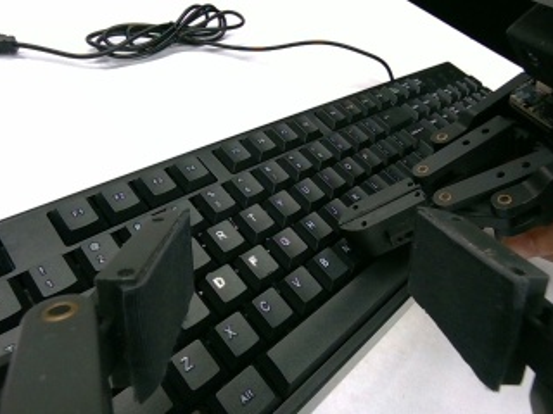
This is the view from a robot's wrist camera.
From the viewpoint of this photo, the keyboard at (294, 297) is 16.1 centimeters away.
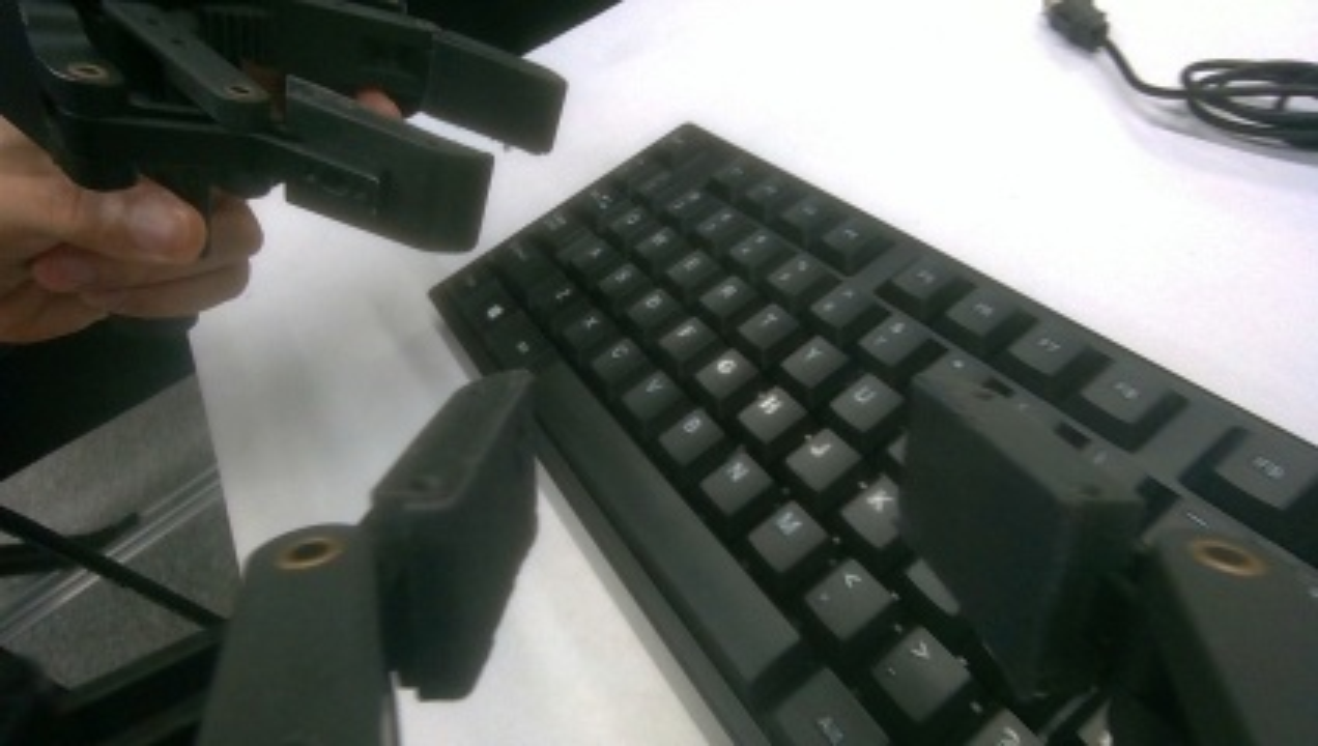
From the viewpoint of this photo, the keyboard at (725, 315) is 20.0 centimeters away.
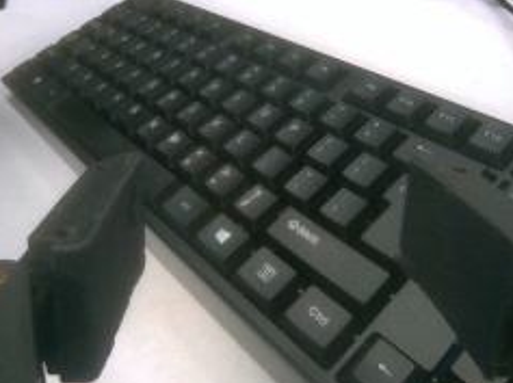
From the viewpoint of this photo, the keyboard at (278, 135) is 20.9 centimeters away.
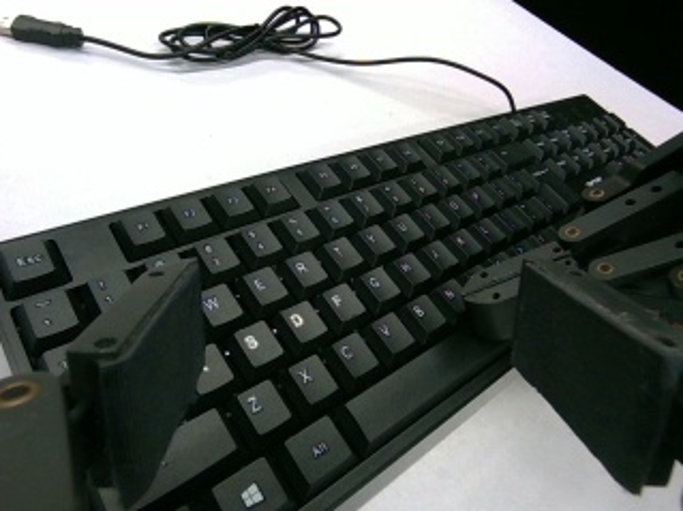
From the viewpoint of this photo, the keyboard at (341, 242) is 19.4 centimeters away.
